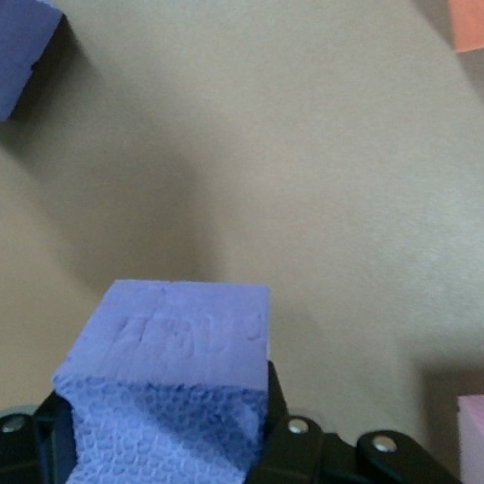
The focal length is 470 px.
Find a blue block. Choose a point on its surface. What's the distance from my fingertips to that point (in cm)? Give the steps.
Where the fingertips would meet: at (173, 399), depth ≈ 16.4 cm
Blue block: at (163, 374), depth ≈ 12.8 cm
Forward = object depth − fingertip depth = 12.8 − 16.4 = -3.6 cm
Right of the fingertips ≈ 0.0 cm
Down from the fingertips ≈ -2.1 cm
Distance = √(forward² + right² + down²) = √((-3.6)² + 0.0² + (-2.1)²) = 4.2 cm
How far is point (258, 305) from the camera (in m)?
0.164
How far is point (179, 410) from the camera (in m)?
0.125
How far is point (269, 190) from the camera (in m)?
0.221
